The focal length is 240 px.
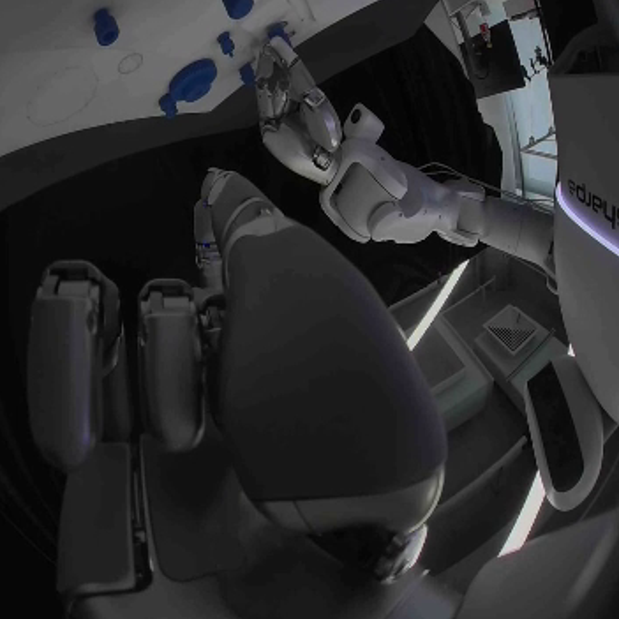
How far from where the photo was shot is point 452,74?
1.099 metres

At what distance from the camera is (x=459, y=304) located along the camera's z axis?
2.801 metres

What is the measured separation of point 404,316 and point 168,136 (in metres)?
2.651

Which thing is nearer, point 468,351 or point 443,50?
point 443,50

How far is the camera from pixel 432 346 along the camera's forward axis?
2.496m

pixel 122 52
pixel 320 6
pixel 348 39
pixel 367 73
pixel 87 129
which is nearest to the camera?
pixel 122 52

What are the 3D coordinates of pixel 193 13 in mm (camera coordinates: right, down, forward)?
(-74, -168, 97)

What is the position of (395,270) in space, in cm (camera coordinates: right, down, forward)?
(50.9, -16.8, 135.2)

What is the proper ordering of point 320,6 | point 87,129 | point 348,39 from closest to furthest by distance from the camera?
point 87,129 < point 320,6 < point 348,39

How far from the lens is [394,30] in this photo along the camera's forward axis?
382 millimetres

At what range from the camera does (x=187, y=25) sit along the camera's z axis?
11.6 cm

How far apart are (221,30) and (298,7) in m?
0.091

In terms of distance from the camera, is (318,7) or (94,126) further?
(318,7)

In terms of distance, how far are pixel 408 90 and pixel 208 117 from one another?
46.97 inches

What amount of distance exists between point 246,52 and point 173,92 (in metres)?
0.105

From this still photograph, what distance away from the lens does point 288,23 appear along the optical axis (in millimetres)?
189

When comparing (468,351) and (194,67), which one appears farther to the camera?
(468,351)

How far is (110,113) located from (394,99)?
4.276 feet

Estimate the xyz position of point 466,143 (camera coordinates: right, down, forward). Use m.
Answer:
(1.092, -0.811, 1.260)

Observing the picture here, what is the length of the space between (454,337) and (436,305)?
35.56 inches

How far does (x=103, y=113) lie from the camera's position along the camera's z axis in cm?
13.9

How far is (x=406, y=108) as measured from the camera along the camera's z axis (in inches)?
41.47

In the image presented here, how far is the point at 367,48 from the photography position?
17.67 inches
